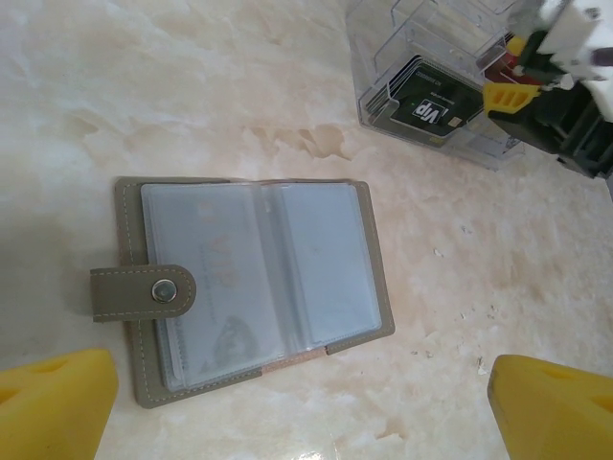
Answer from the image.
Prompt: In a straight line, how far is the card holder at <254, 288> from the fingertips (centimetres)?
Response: about 10.1 cm

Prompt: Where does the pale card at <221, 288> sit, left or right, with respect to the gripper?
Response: left

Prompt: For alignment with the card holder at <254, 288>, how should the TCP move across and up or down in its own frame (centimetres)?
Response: left 2.5 cm, then down 3.8 cm

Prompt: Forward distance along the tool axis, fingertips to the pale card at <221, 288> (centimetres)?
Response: about 8.3 cm

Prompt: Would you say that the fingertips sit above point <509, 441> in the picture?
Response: yes

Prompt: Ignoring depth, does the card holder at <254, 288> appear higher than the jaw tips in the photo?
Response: yes

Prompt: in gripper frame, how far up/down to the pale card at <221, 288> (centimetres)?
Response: down 3.2 cm

